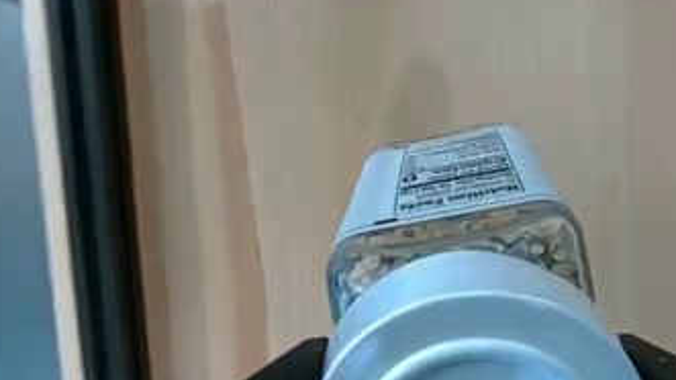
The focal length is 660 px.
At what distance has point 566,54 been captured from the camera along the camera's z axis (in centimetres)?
21.2

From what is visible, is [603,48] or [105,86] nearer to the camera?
[603,48]

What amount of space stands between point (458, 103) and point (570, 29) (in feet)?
0.14

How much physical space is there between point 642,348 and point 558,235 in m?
0.02

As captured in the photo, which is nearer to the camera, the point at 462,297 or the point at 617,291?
the point at 462,297

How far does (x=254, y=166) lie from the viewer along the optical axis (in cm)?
23.6

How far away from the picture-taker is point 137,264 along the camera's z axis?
296 millimetres

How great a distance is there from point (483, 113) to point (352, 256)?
0.415ft

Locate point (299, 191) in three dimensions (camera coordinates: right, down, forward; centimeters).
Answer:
(-1.3, 0.1, 23.3)

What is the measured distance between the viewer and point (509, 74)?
0.22 m

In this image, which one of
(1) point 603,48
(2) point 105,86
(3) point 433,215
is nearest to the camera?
(3) point 433,215

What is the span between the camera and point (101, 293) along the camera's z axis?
0.954ft

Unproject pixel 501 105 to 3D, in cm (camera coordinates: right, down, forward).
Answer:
(5.4, -2.8, 21.7)

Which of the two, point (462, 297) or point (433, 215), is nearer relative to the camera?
point (462, 297)

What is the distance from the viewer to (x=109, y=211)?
288 millimetres

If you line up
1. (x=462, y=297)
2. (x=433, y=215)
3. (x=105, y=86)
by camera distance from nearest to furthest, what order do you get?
(x=462, y=297) → (x=433, y=215) → (x=105, y=86)

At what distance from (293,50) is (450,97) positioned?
55 mm

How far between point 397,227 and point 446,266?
2.3 cm

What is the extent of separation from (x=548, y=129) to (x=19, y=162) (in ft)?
3.68

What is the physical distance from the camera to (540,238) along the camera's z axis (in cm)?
9.8

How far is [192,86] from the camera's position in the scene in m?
0.29

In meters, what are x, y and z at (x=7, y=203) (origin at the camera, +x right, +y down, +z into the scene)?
(-0.551, 0.026, 1.182)

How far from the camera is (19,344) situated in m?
1.21
